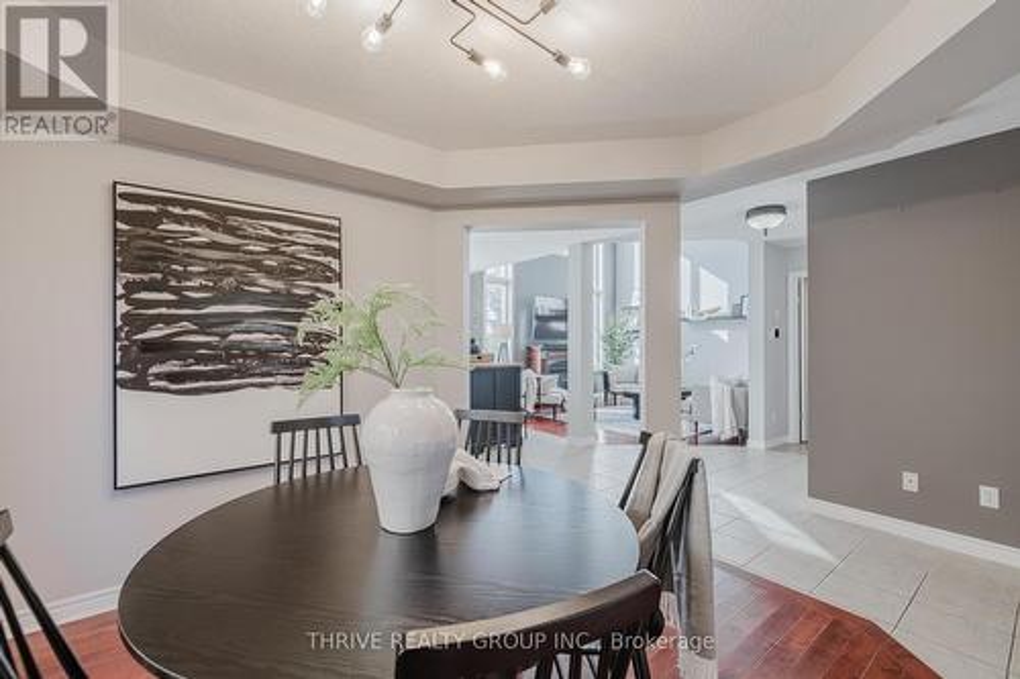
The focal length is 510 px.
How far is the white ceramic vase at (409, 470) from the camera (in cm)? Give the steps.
Opposite edges: (409, 388), (409, 534)
Actual span ≈ 39.7 cm
Span in the image = 534 − 388 = 146 px
Distance from the camera = focal length × actual span ÷ span in the image = 510 × 39.7 ÷ 146 = 138.7 cm
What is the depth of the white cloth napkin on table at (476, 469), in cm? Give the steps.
Opposite edges: (448, 473), (510, 473)
Actual span ≈ 21.7 cm
Span in the image = 510 − 448 = 62 px
Distance from the camera = focal length × actual span ÷ span in the image = 510 × 21.7 ÷ 62 = 178.5 cm
